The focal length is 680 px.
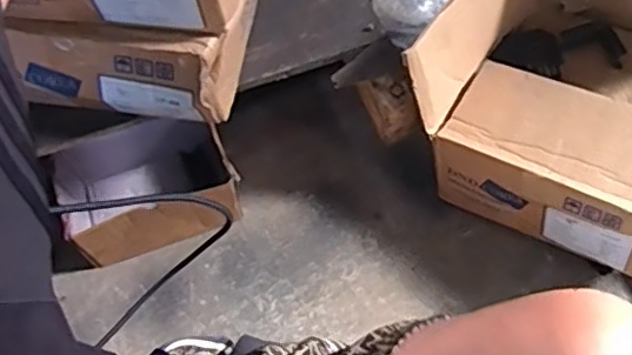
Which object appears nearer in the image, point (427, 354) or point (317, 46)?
point (427, 354)

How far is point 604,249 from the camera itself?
0.769 meters

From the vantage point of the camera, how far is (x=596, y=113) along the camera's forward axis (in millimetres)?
790

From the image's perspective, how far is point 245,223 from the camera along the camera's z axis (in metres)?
0.903

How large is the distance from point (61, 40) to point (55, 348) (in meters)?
0.463

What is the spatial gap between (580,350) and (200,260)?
1.888 feet

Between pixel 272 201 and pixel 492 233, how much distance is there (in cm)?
29.5

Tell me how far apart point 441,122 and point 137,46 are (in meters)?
0.364

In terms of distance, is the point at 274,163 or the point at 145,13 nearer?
the point at 145,13

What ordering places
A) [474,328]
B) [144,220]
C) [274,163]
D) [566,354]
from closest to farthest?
1. [566,354]
2. [474,328]
3. [144,220]
4. [274,163]

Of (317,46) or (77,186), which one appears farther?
(77,186)

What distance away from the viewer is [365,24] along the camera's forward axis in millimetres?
822

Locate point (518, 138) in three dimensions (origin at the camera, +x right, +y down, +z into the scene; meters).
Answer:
(0.237, -0.046, 0.787)

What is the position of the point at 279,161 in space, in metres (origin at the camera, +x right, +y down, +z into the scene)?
(-0.050, -0.022, 0.939)

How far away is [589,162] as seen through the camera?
749 millimetres

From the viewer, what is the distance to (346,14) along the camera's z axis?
83.0cm

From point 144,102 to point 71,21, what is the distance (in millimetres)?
106

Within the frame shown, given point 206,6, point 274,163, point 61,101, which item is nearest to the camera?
point 206,6

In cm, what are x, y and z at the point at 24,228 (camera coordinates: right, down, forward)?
(-12.6, 2.2, 29.8)

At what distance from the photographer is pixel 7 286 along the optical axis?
27.5cm

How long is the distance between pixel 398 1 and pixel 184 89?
0.404 metres

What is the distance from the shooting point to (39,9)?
0.664 metres

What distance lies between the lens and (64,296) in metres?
0.862
